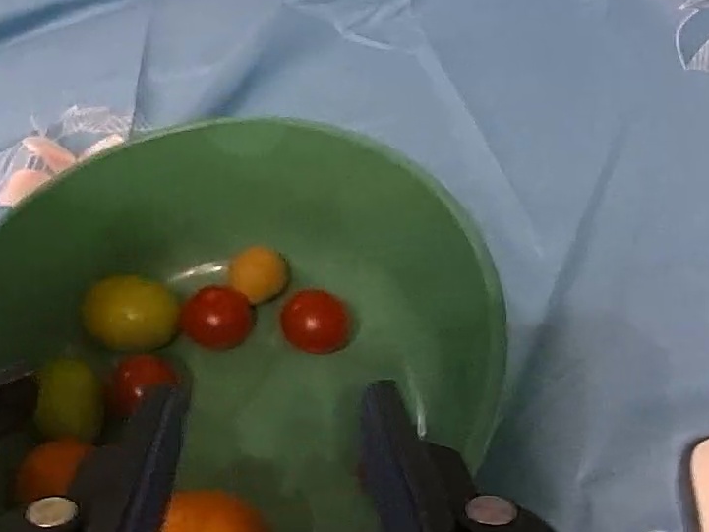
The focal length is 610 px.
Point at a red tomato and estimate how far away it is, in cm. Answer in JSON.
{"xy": [216, 319], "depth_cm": 25.7}
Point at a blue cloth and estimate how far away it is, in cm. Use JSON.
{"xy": [636, 56], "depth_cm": 38.6}
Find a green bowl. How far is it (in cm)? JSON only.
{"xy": [161, 207], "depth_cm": 27.0}
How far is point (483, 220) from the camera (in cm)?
29.6
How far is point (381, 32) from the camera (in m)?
0.43
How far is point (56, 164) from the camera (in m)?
0.34
